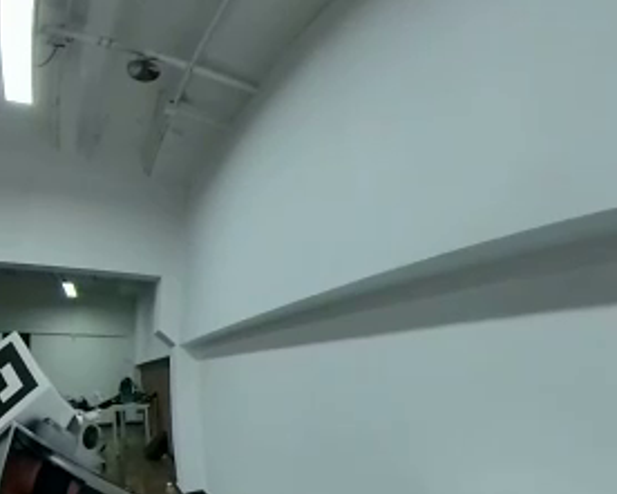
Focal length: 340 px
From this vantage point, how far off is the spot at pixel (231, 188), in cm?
246.9 cm.
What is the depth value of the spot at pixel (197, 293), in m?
2.819 m.
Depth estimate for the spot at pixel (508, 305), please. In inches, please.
29.3 in.
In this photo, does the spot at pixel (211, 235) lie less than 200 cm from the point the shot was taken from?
No.
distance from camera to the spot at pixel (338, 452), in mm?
1193 mm.
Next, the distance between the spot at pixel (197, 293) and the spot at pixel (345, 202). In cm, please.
196.7 cm.
